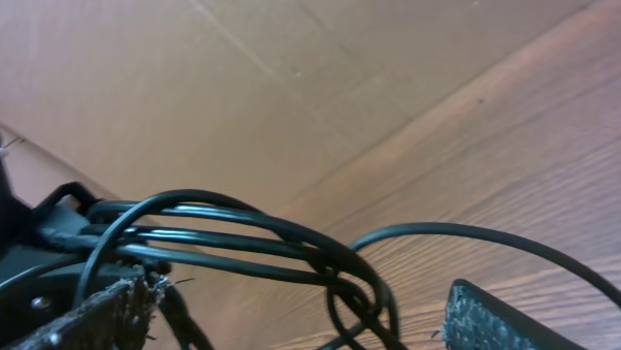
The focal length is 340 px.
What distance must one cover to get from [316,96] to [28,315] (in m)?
0.58

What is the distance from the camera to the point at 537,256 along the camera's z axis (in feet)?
1.10

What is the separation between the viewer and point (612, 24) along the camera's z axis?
0.44 meters

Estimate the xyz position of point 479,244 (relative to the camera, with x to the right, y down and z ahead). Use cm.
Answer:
(19.7, 8.1, 39.5)

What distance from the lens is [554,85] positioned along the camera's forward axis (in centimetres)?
44.9

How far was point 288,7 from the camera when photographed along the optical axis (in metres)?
0.57

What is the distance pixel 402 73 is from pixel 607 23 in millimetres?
278

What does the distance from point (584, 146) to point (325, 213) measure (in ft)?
1.45

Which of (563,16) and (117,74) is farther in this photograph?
(117,74)

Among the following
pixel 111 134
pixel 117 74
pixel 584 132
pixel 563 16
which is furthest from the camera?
pixel 111 134

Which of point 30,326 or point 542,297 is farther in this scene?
point 542,297

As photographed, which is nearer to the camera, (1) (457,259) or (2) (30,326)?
(2) (30,326)

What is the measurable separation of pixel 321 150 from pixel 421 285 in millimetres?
408

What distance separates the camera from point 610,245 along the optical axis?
0.30m

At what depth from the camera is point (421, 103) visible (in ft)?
2.10

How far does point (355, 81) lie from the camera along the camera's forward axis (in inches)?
25.08

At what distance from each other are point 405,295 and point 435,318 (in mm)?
53

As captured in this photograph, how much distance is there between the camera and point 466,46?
0.56 metres

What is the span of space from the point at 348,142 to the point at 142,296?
26.21 inches

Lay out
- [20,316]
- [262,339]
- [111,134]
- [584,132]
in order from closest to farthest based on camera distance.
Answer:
[20,316] → [584,132] → [262,339] → [111,134]

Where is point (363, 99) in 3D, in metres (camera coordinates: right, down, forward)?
(0.104, -0.148, 0.658)

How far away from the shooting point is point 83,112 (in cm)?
82.8

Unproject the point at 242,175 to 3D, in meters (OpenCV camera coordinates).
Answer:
(-0.175, 0.000, 0.864)
